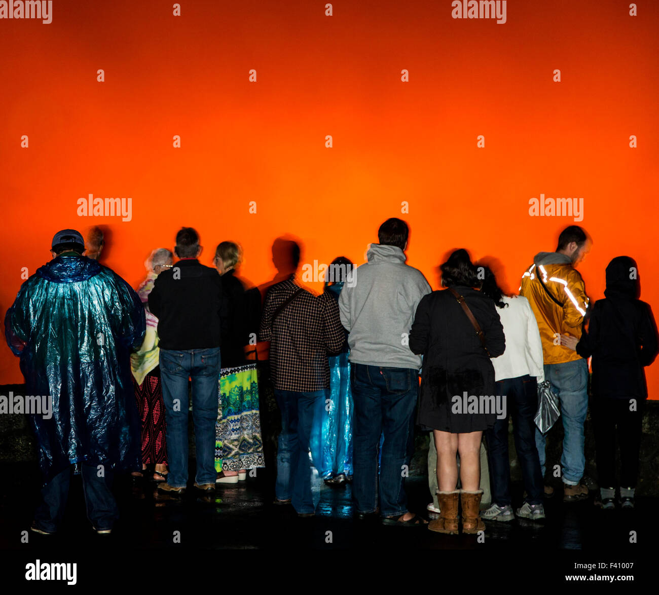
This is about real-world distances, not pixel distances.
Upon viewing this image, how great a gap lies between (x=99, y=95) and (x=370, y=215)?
2.45 m

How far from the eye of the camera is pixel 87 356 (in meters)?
3.62

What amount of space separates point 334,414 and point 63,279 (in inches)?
80.5

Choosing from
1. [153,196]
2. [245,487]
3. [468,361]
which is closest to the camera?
[468,361]

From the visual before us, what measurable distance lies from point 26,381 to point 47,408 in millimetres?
191

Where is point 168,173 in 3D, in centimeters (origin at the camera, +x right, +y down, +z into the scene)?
(-133, -103, 586)

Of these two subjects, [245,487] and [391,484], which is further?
[245,487]

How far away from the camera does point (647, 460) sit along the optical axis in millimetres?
4512

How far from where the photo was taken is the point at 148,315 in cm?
466

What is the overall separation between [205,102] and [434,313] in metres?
3.24

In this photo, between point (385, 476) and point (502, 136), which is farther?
point (502, 136)

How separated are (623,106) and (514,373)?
320 centimetres

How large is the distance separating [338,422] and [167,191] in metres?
2.46

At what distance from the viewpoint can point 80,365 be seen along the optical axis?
361cm

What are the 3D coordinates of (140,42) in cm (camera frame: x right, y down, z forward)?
(-156, -210, 585)

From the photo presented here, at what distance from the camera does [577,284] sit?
421cm

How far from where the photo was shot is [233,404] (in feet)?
15.6

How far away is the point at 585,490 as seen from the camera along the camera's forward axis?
438cm

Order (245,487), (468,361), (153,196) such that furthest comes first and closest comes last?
(153,196)
(245,487)
(468,361)

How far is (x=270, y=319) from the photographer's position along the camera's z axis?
161 inches

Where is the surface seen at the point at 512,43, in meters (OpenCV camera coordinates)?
(1.52, -2.11, 5.88)

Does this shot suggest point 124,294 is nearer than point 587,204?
Yes

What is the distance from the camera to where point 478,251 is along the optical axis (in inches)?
232
